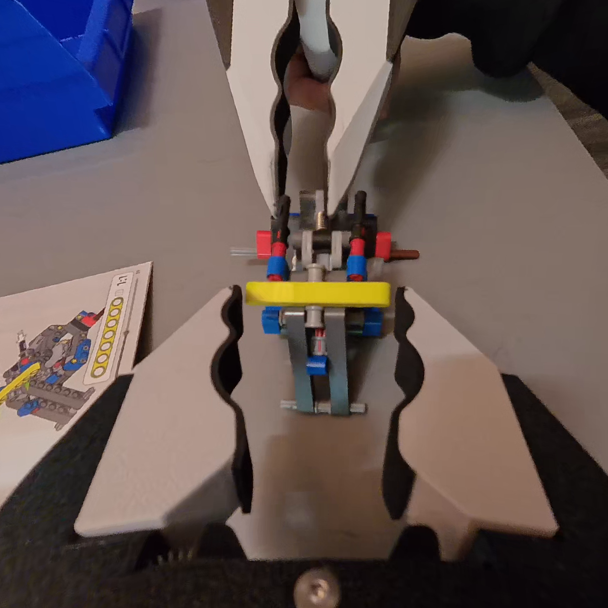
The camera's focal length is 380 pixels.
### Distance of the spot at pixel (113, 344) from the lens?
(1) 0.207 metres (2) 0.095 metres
(1) 0.207 metres

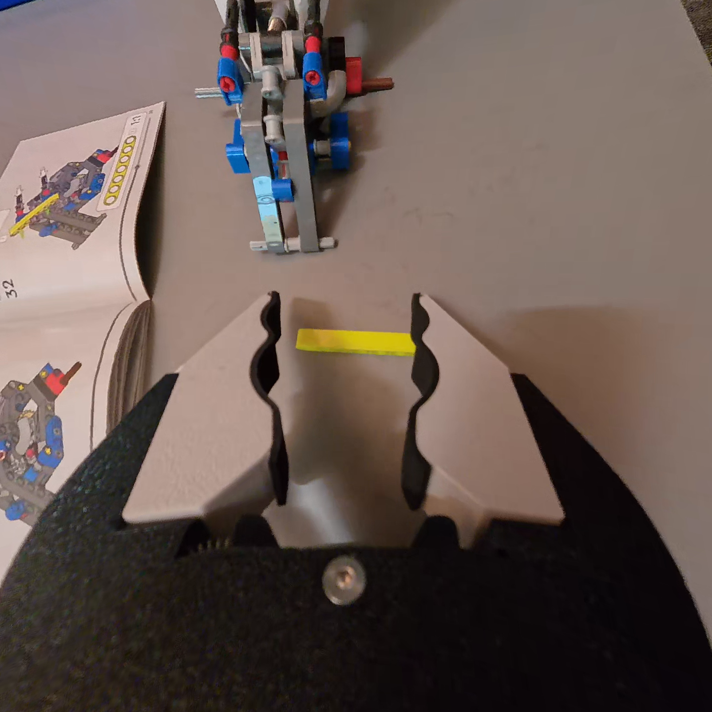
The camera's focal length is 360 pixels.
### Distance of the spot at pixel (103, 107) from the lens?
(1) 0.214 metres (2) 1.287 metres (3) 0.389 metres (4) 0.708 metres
(1) 0.214 metres

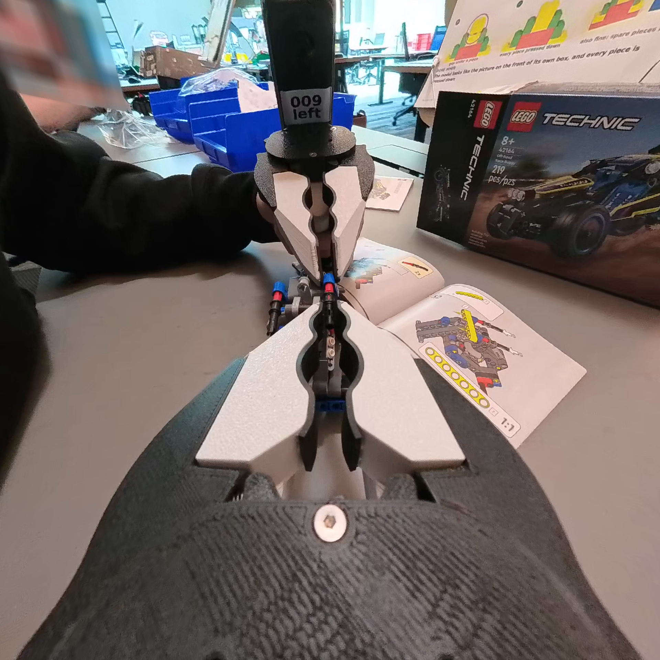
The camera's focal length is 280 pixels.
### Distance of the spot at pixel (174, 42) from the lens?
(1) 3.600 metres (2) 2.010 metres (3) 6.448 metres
(1) 3.600 metres

